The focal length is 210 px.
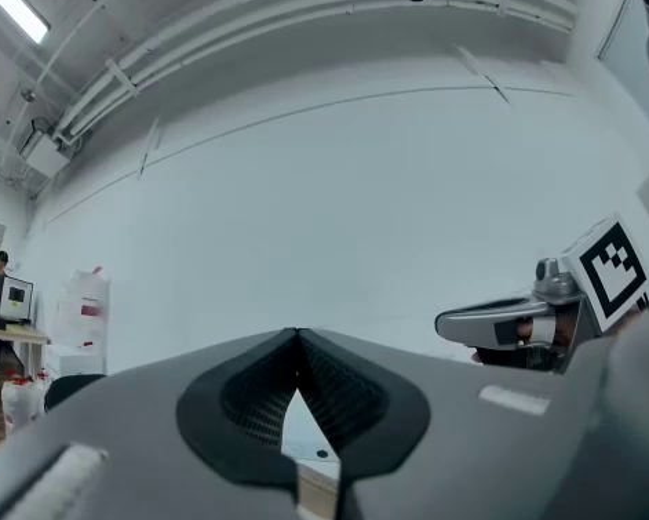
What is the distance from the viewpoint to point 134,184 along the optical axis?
1014 mm

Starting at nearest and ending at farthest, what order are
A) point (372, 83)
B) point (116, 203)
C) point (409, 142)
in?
point (409, 142), point (372, 83), point (116, 203)

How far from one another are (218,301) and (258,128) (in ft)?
2.947

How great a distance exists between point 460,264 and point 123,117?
10.383 ft

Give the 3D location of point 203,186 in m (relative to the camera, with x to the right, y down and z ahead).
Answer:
(-0.615, -0.367, 0.904)

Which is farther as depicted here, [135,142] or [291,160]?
[135,142]

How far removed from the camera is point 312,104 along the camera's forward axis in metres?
0.931

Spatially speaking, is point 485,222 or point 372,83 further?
point 372,83

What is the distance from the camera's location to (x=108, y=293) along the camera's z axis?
0.839 meters

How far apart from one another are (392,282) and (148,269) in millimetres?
1121

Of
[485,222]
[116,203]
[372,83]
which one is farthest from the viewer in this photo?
[116,203]

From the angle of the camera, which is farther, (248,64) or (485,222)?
(248,64)

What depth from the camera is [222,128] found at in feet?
3.235

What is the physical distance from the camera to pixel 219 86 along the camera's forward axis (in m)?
1.164

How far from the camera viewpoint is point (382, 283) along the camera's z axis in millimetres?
702

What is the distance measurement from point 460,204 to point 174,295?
1.246 m

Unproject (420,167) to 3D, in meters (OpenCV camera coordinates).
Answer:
(0.403, -0.365, 0.775)

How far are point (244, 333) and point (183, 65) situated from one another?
5.540 ft

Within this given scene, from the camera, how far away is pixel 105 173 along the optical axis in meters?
1.134

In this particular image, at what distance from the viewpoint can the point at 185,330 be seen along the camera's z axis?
2.447 feet

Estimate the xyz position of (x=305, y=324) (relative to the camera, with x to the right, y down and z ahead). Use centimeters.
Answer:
(-6.2, 22.1, 69.9)

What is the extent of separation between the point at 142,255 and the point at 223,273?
567 mm

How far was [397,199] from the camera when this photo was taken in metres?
0.758
